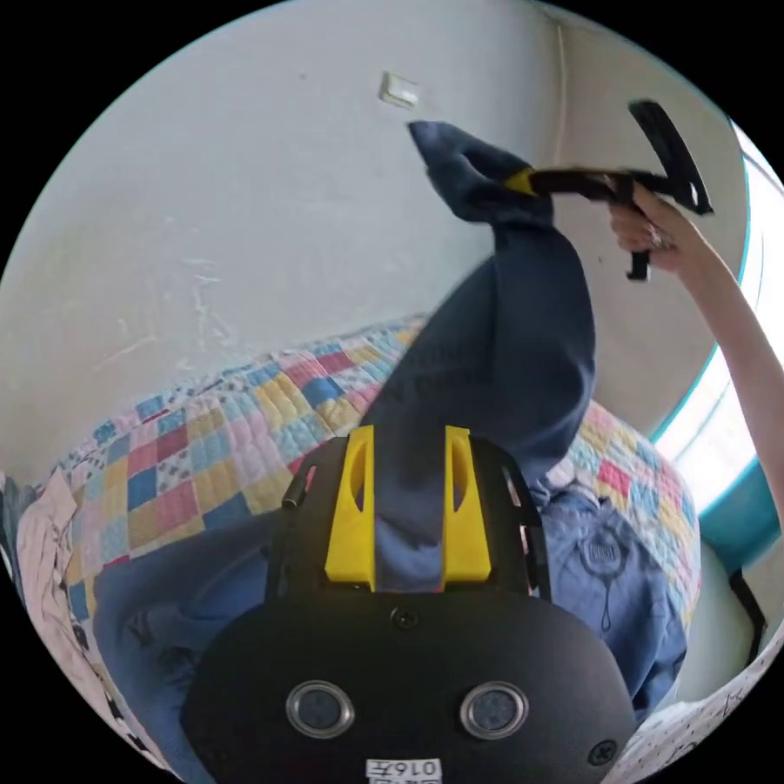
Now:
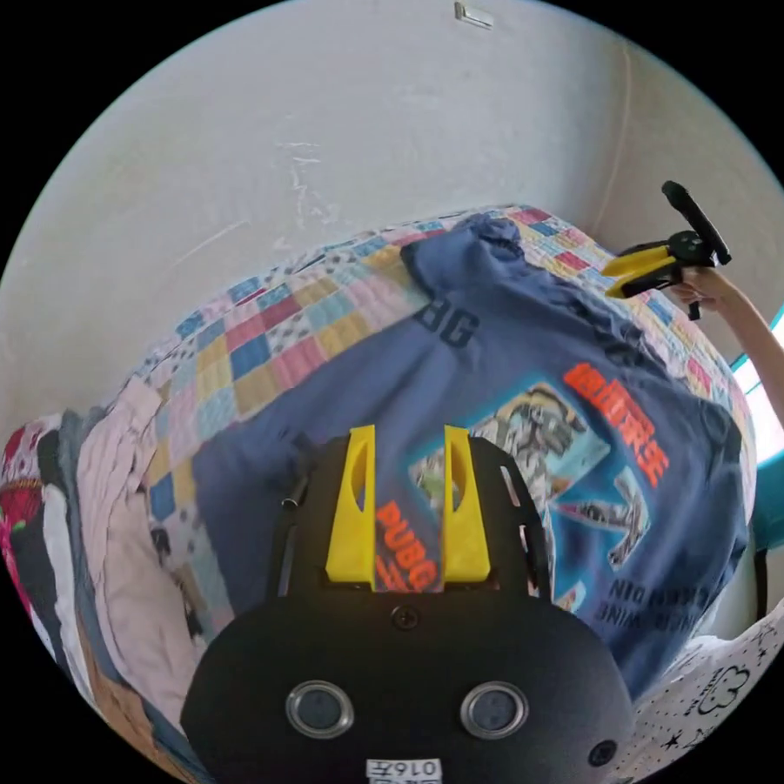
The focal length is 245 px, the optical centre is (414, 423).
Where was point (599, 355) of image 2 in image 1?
hidden
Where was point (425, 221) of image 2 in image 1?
[324, 342]
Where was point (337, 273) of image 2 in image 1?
[228, 404]
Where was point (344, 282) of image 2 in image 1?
[230, 416]
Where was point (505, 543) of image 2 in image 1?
on the gripper
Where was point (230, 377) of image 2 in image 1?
[125, 506]
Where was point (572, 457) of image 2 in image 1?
hidden
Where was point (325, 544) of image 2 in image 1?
on the gripper
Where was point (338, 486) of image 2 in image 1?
on the gripper
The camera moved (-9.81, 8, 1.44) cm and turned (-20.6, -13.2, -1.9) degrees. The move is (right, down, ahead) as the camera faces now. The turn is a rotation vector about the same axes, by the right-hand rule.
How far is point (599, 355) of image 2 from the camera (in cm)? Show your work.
In image 1: hidden, so can't triangulate
Depth by eye ≈ 24.0 cm
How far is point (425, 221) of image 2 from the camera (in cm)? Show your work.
In image 1: (324, 342)
Lens distortion: too large to triangulate
Depth by eye ≈ 41.0 cm
